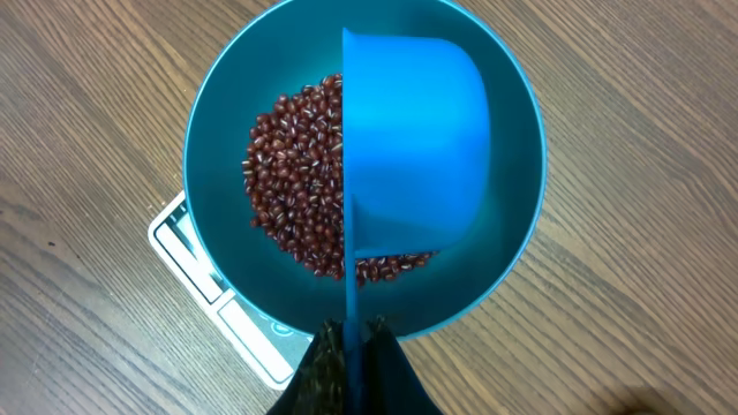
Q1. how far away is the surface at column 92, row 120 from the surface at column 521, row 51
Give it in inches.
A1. 13.0 in

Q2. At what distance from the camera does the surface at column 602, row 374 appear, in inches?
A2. 10.3 in

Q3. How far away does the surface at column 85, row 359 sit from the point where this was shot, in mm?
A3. 285 mm

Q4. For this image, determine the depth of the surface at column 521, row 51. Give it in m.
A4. 0.269 m

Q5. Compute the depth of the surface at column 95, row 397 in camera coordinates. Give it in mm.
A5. 284 mm

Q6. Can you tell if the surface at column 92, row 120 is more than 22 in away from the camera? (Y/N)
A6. N

